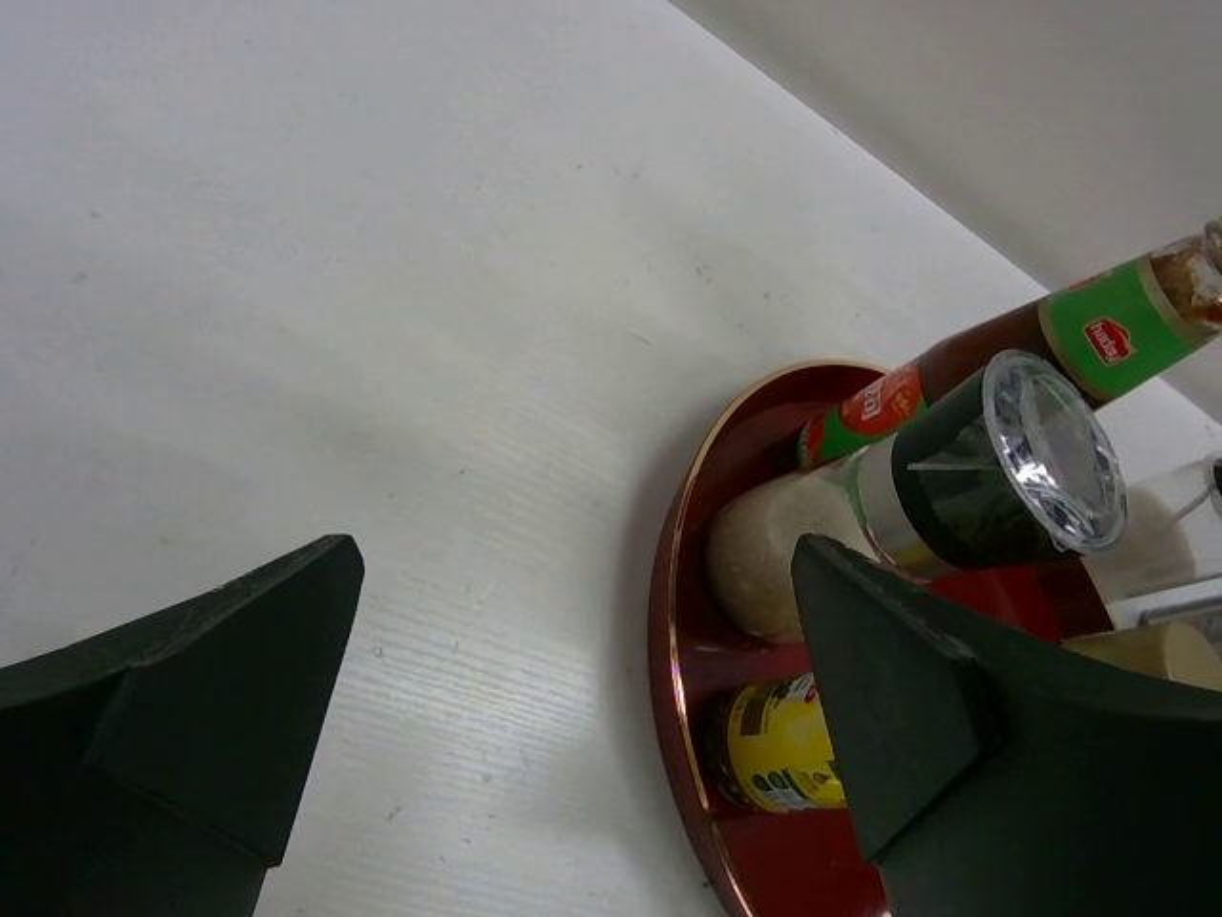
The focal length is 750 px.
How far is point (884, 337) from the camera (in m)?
0.442
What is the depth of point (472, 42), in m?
0.356
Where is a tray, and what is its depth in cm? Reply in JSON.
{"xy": [770, 864], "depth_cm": 26.1}
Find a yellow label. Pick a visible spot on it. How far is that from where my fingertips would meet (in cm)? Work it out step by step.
Where the fingertips would meet: pixel (573, 552), depth ≈ 14.9 cm
Yellow label: pixel (778, 744), depth ≈ 23.5 cm
Ahead = object depth − fingertip depth = 23.5 − 14.9 = 8.6 cm
Right of the fingertips ≈ 6.2 cm
Down from the fingertips ≈ 7.1 cm
Distance = √(ahead² + right² + down²) = √(8.6² + 6.2² + 7.1²) = 12.8 cm
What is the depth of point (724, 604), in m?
0.291
